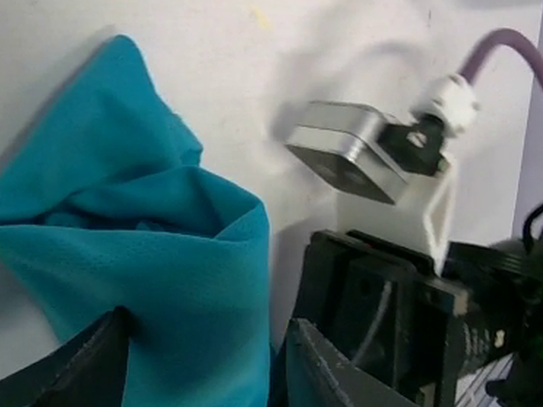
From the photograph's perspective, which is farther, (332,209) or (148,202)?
(332,209)

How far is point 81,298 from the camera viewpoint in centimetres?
15.0

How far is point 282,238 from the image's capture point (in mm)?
281

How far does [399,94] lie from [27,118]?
0.814 ft

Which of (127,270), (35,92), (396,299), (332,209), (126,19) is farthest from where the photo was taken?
(332,209)

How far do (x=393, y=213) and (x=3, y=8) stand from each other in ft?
0.541

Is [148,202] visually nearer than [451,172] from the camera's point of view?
Yes

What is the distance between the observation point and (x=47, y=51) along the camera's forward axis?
167 mm

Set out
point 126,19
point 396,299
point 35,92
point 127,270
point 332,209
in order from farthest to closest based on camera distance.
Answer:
point 332,209
point 396,299
point 126,19
point 35,92
point 127,270

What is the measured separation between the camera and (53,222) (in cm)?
16.8

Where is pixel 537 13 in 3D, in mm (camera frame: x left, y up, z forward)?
(-246, 174, 565)

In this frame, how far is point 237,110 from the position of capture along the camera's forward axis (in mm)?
240

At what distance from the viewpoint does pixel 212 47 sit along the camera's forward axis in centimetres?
22.2

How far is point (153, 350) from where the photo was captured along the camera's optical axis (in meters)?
0.151

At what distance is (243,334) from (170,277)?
29 millimetres

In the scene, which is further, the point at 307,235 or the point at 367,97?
the point at 367,97

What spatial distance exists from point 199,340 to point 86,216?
0.188ft

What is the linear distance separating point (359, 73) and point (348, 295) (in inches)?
5.26

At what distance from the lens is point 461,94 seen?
225mm

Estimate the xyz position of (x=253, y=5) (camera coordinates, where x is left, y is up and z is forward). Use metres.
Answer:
(0.008, 0.079, 0.238)

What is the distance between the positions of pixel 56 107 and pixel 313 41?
0.474 ft

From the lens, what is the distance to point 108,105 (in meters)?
0.175

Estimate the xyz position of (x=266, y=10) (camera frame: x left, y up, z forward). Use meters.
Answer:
(0.003, 0.079, 0.245)
